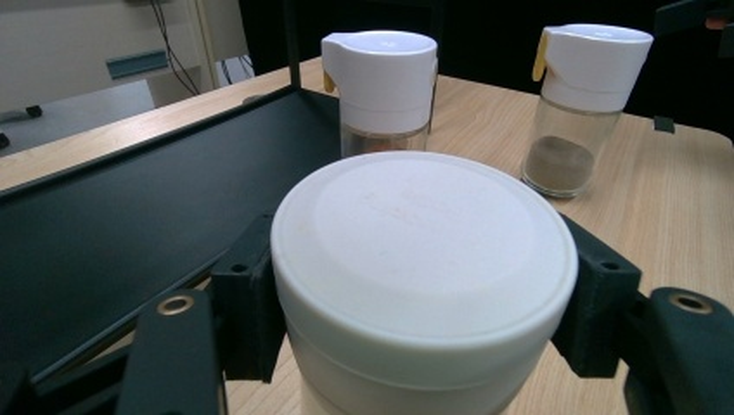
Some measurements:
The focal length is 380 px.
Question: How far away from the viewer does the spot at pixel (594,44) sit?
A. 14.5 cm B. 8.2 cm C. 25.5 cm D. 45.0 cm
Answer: C.

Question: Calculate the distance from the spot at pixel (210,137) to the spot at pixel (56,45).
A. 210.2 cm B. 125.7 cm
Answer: B.

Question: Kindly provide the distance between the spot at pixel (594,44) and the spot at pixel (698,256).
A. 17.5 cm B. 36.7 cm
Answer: A.

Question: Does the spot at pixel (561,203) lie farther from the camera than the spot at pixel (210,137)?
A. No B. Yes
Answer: A.

